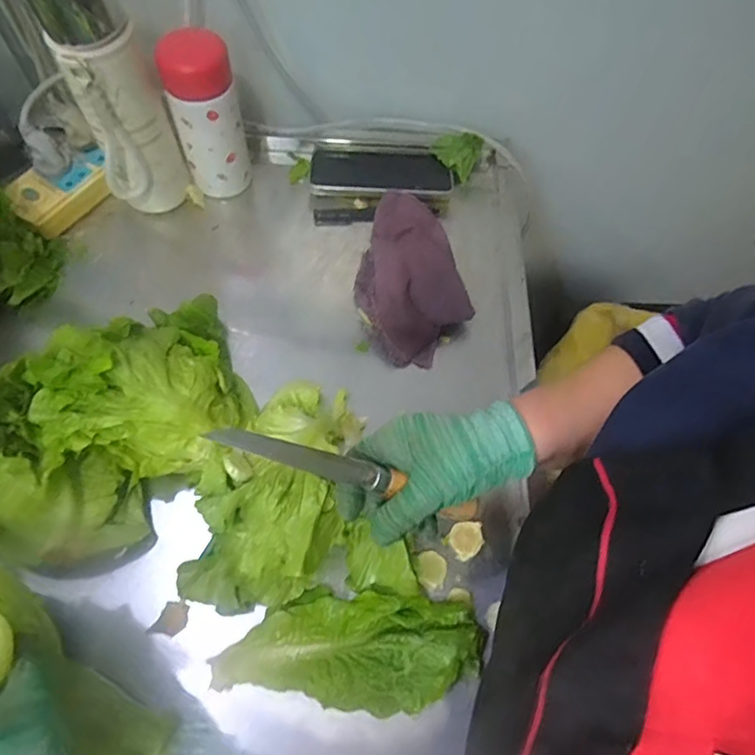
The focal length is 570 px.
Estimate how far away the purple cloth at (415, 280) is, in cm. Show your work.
Opposite edges: (375, 210), (432, 363)
Actual span ≈ 16.3 cm
Span in the image = √((432 − 375)² + (363 − 210)²) = 163 px
Distance = focal length × actual span ÷ span in the image = 570 × 16.3 ÷ 163 = 57.0 cm
